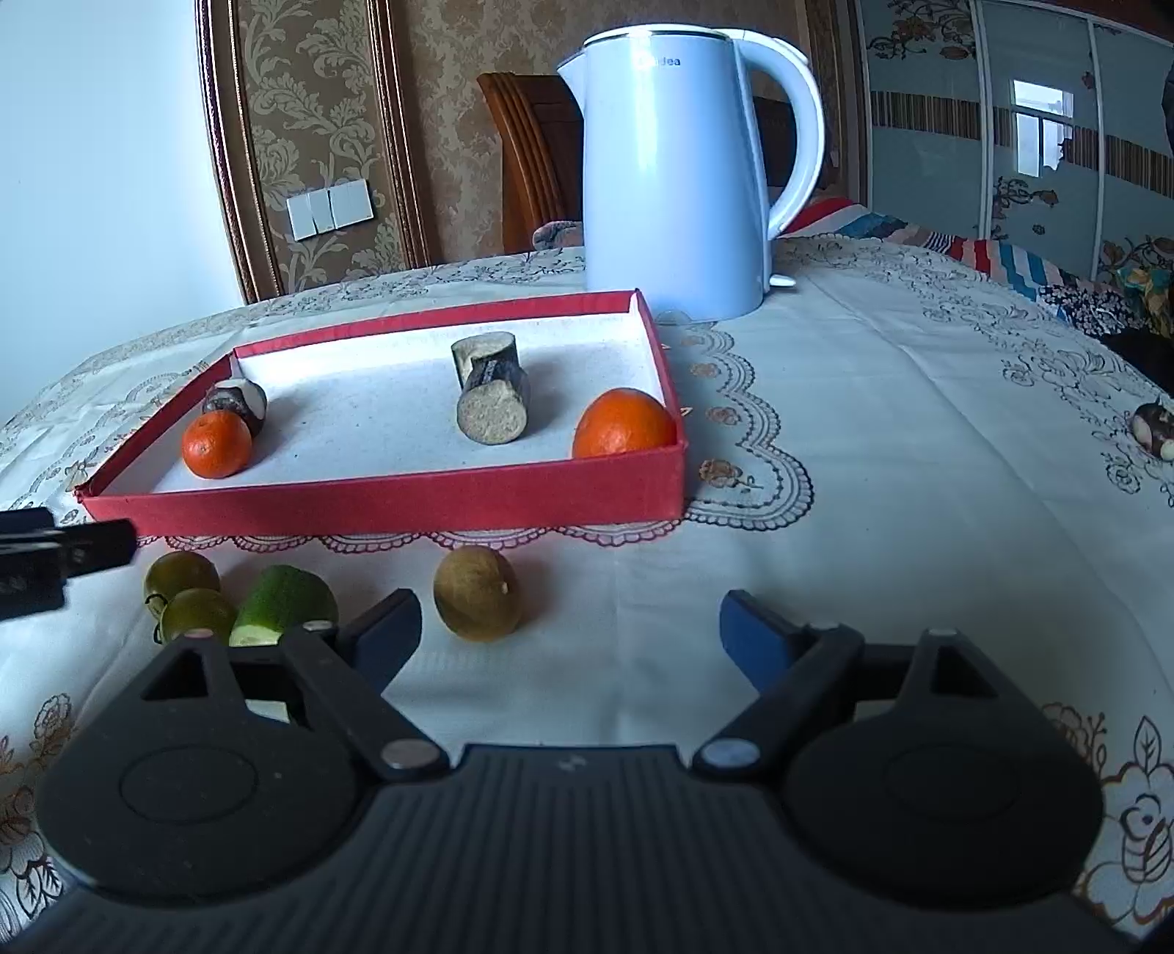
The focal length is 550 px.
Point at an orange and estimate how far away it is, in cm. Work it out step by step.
Pixel: (625, 419)
Edges: (577, 425), (669, 414)
Size in pixels = √((669 - 577)² + (425 - 414)²) = 93 px
Actual size ≈ 3.6 cm
Distance = focal length × actual size / size in pixels = 550 × 3.6 / 93 = 21.3 cm
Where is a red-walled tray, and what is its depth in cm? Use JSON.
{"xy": [360, 445], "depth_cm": 28.2}
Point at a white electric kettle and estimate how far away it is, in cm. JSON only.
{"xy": [682, 223], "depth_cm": 36.8}
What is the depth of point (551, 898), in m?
0.036
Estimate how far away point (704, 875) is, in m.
0.038
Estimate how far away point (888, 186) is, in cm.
273.3
